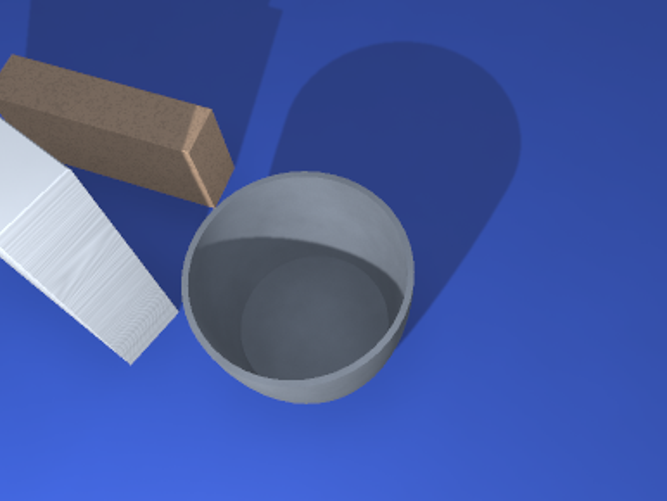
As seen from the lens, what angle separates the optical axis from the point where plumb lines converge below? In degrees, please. ~25°
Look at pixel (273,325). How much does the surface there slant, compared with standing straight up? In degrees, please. ~90°
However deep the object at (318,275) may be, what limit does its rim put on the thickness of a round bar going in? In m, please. ~0.132 meters
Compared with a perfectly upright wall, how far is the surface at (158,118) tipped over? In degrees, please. ~90°
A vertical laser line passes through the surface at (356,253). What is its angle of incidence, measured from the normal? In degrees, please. ~76°
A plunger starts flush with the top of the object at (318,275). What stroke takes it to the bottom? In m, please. ~0.094 meters
